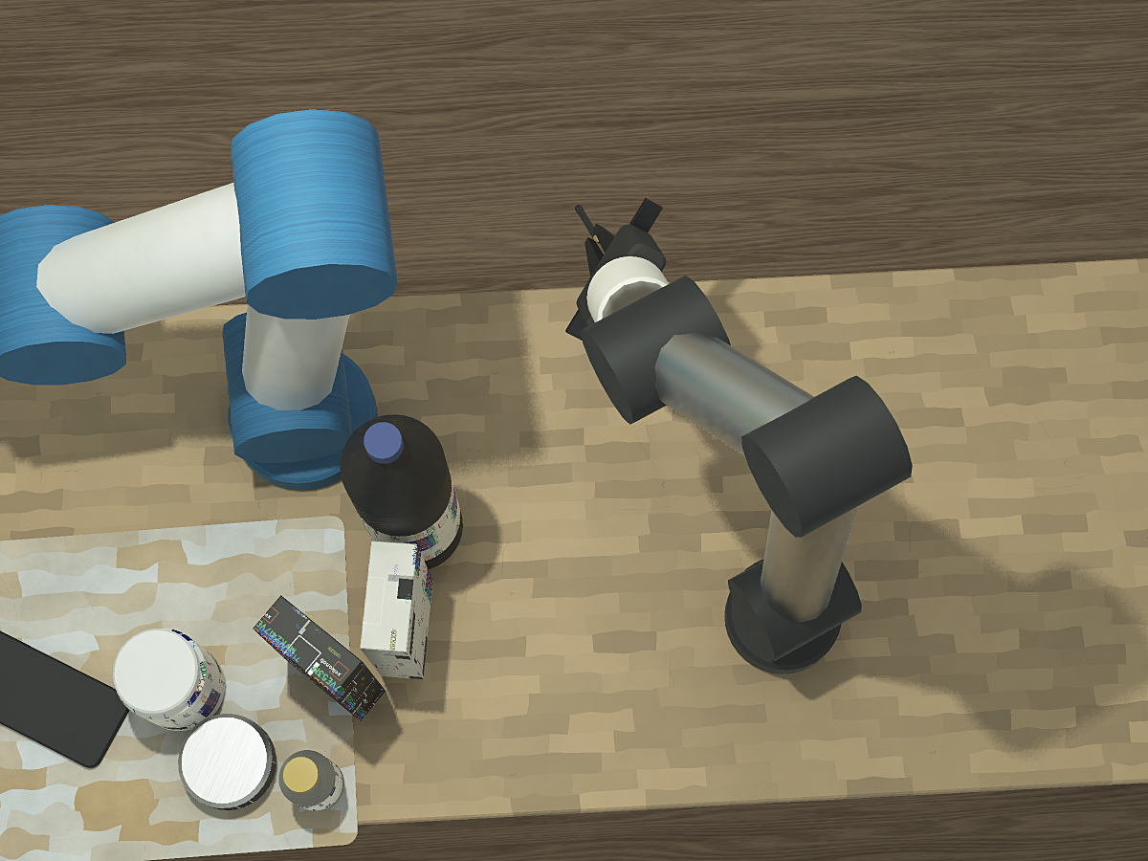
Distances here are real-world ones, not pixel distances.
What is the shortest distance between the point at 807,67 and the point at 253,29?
2.781ft

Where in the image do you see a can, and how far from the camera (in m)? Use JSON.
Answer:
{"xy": [227, 761], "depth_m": 1.651}

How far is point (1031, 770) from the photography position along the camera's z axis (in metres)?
1.681

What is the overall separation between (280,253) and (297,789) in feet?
1.776

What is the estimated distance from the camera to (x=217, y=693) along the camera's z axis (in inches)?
65.69

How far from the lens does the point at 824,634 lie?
1.681m

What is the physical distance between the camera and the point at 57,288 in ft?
4.667

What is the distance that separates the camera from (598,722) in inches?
66.74

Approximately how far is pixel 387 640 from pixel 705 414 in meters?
0.393

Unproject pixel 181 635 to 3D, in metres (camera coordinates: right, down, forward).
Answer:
(-0.348, 0.182, 1.617)

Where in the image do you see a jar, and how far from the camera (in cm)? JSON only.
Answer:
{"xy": [168, 679], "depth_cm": 158.9}

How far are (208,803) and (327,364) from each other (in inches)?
16.89

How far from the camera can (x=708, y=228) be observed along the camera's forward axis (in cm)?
269.8

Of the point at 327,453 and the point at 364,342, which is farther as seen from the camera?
the point at 364,342

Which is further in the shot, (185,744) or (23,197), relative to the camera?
(23,197)

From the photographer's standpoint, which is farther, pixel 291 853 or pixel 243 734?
pixel 291 853

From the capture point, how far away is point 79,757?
167.9 centimetres

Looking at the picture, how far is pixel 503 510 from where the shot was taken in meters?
1.750

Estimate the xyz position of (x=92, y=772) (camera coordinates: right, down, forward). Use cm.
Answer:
(-44.4, 31.5, 168.4)
